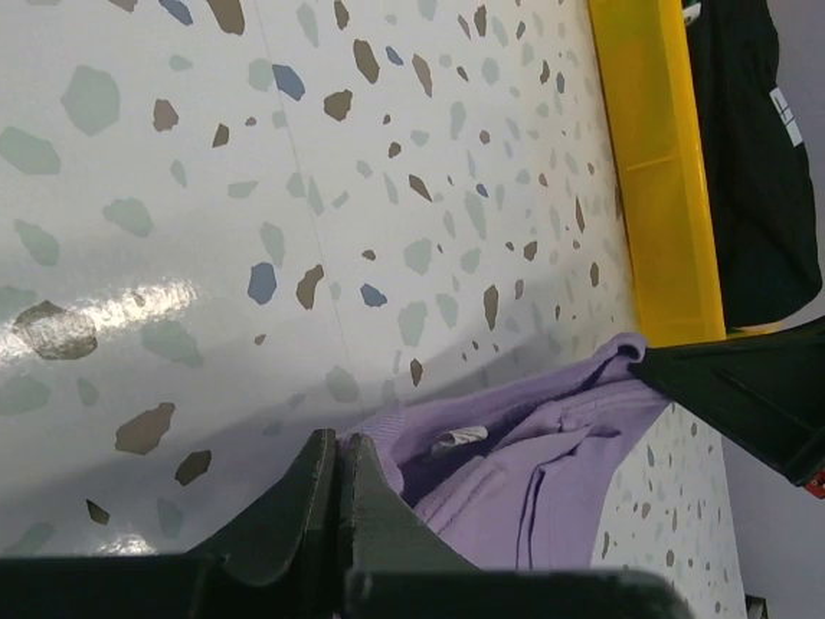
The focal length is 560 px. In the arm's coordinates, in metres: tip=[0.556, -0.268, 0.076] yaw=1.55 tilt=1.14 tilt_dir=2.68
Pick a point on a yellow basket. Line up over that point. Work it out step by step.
Yellow basket: at (641, 39)
Where the gripper would land: (228, 437)
Gap right in the image: about 0.296 m
Gap up in the image: about 0.277 m
Image right, in the arm's axes = (cos(yaw), sin(yaw)) = (cos(1.55), sin(1.55)) = (0.021, 1.000)
Image up, in the arm's axes = (-sin(yaw), cos(yaw)) = (-1.000, 0.021)
Move = gap right * image right + gap up * image up = 0.296 * (0.021, 1.000) + 0.277 * (-1.000, 0.021) = (-0.271, 0.302) m
Target = tip + move = (0.556, -0.268) + (-0.271, 0.302) = (0.285, 0.034) m
Distance to move = sqrt((-0.271)^2 + 0.302^2) = 0.406 m
Lined up before moving (within 0.02 m)? 0.406 >= 0.02, so no
